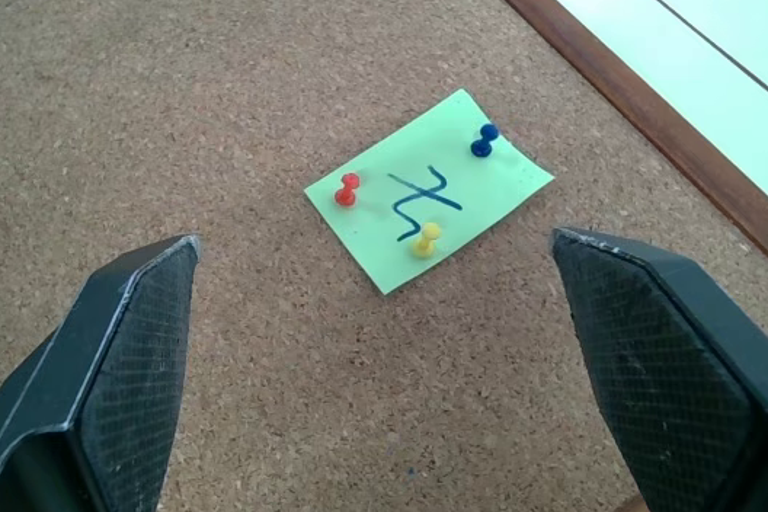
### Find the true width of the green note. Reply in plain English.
Close to 2.0 inches.

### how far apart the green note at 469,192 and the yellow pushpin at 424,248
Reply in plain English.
approx 1.1 inches

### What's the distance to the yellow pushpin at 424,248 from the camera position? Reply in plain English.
7.8 inches, roughly.

